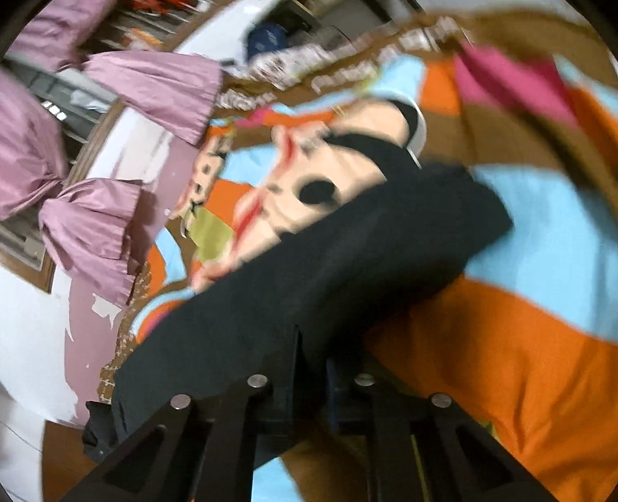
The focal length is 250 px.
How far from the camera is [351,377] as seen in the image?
0.246ft

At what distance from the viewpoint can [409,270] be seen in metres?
0.115

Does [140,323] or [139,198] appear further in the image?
[139,198]

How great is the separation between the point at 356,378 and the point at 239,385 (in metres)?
0.038

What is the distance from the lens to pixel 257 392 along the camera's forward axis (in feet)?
0.217

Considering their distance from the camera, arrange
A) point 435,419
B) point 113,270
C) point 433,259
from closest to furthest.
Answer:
point 435,419, point 433,259, point 113,270

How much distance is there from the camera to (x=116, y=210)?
834mm

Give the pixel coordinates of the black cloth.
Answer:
(333,270)

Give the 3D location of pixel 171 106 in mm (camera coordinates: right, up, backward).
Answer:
(-608, 657, -842)

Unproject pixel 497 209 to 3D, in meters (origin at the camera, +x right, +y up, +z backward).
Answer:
(0.108, 0.026, -0.111)

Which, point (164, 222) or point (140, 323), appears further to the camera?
point (164, 222)

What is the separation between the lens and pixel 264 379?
0.236 feet

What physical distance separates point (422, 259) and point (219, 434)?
0.112 m

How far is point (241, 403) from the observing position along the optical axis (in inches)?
2.38

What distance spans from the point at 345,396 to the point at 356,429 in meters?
0.012

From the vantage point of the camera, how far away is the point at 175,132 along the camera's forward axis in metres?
0.916

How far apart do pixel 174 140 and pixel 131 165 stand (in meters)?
0.235

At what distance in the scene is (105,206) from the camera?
0.809 m
